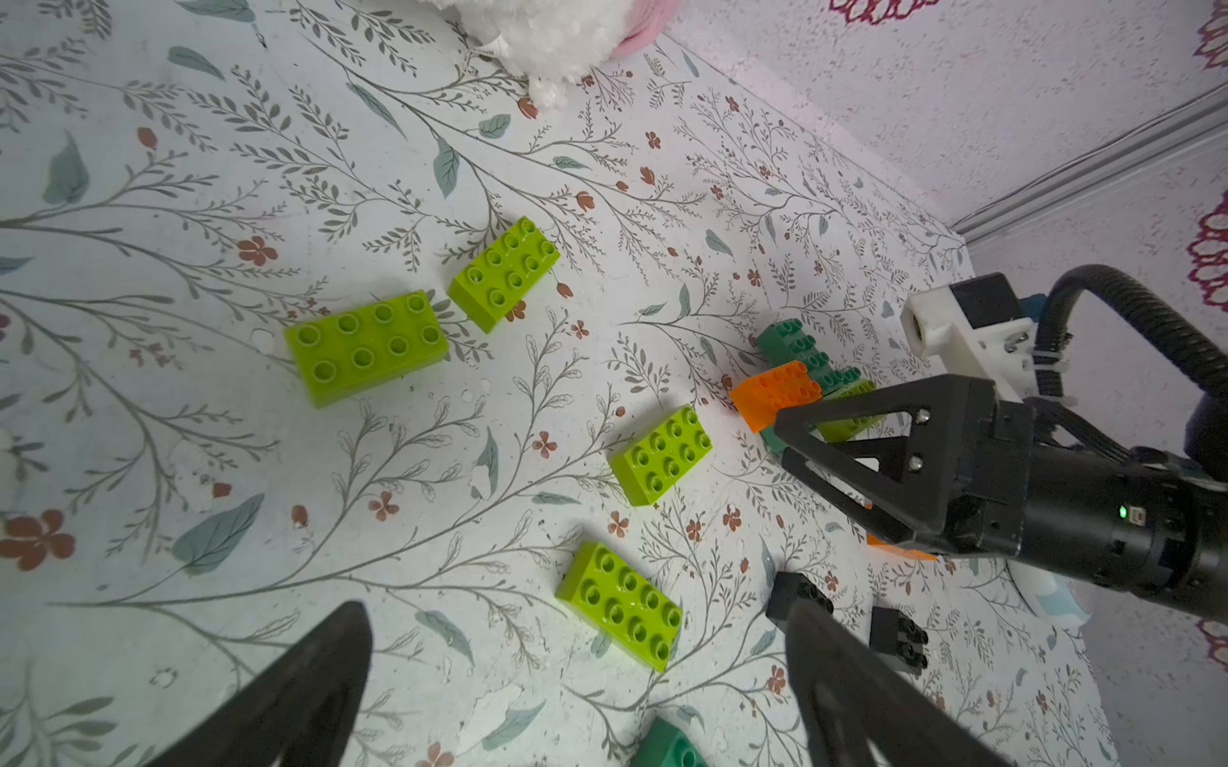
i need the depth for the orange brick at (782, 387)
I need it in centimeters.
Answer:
29.5
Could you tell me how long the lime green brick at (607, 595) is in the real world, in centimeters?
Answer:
6.7
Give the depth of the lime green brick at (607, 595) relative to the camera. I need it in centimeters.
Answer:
21.7
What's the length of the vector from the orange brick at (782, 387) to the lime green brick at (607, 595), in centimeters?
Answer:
17.6
